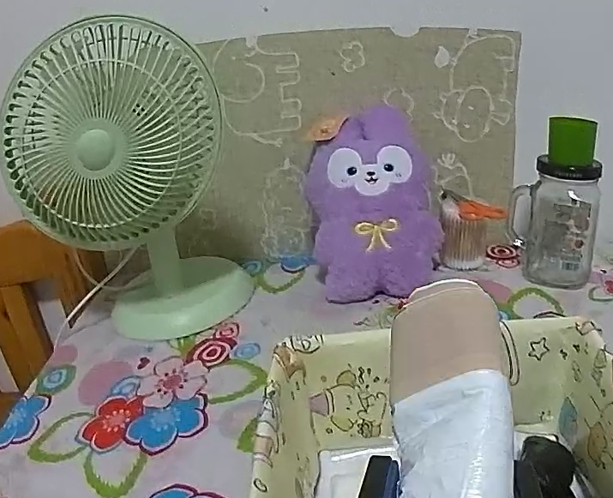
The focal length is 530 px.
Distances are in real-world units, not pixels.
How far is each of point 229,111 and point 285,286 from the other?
228 millimetres

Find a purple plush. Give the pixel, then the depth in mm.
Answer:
(371, 210), 544 mm

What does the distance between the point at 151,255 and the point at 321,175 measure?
0.207 meters

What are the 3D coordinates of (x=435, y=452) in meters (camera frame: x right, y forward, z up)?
(0.026, 0.100, -0.042)

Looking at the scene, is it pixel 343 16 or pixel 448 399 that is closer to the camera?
pixel 448 399

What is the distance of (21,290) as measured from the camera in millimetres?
707

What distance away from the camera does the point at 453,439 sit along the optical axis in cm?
10.0

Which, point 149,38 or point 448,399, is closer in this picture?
point 448,399

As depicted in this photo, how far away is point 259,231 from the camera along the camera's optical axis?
691 mm

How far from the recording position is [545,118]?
1.989ft

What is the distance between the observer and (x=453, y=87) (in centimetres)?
60.6

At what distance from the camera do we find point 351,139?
586 mm

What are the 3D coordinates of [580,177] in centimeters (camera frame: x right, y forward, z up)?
(27.3, 48.4, 8.1)

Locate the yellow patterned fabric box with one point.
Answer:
(290, 416)

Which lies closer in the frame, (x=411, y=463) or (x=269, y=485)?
(x=411, y=463)

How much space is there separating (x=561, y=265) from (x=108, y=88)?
48.2cm

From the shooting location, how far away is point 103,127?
41.6 cm

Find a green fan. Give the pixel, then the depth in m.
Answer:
(114, 167), 0.431 m

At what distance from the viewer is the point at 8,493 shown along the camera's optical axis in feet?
1.144

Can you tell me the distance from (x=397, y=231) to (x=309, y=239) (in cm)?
17.6
